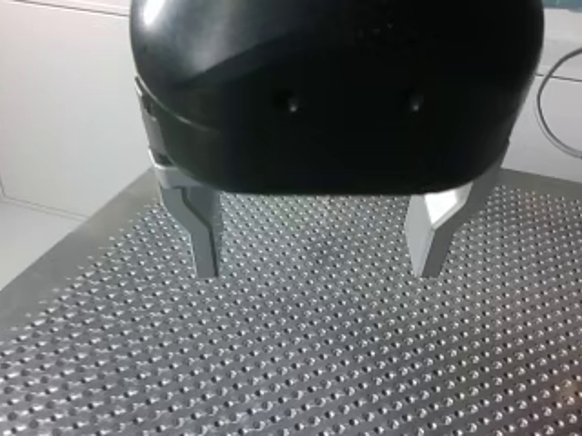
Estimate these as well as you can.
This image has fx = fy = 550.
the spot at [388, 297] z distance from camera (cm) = 57.8
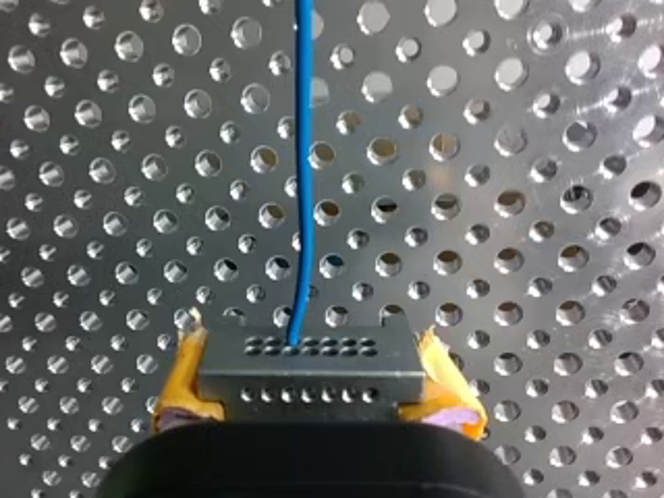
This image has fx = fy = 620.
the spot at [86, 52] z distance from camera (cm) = 20.8
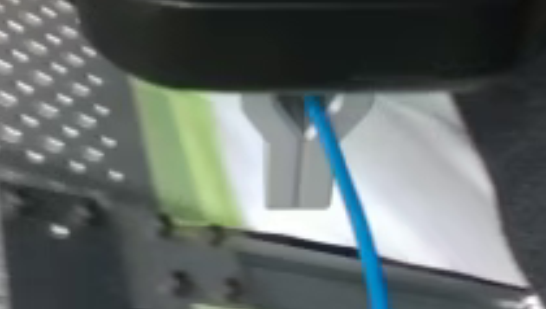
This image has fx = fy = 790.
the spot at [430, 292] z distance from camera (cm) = 49.5
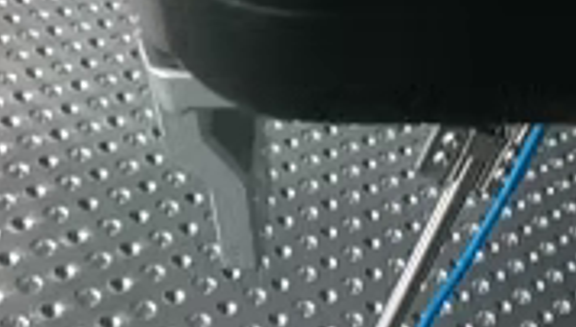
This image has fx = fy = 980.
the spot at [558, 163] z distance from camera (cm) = 53.3
